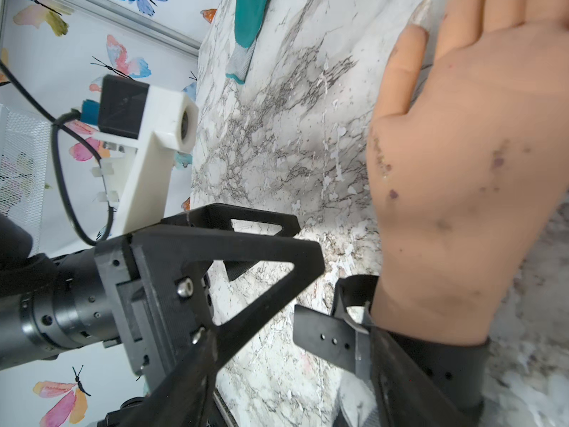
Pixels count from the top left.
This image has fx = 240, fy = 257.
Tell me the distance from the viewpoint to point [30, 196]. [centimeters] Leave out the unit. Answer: 50.2
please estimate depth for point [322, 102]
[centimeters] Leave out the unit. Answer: 21.9
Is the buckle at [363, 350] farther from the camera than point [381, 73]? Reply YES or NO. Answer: NO
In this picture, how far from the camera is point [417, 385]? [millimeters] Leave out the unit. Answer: 68
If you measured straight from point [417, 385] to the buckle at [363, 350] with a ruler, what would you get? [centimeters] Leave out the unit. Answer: 3.8
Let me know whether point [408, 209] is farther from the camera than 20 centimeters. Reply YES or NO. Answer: NO
